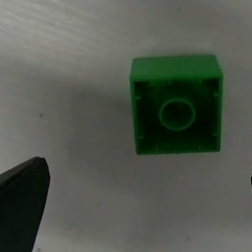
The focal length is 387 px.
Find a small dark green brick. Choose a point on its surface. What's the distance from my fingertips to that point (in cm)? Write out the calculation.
Where the fingertips would meet: pixel (149, 166), depth ≈ 14.9 cm
Small dark green brick: pixel (176, 104), depth ≈ 14.0 cm
Ahead = object depth - fingertip depth = 14.0 - 14.9 = -0.9 cm
Right of the fingertips ≈ 1.0 cm
Down from the fingertips ≈ -2.3 cm
Distance = √(ahead² + right² + down²) = √((-0.9)² + 1.0² + (-2.3)²) = 2.7 cm
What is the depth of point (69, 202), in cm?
18.6
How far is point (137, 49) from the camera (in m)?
0.149
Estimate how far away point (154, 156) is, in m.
0.173
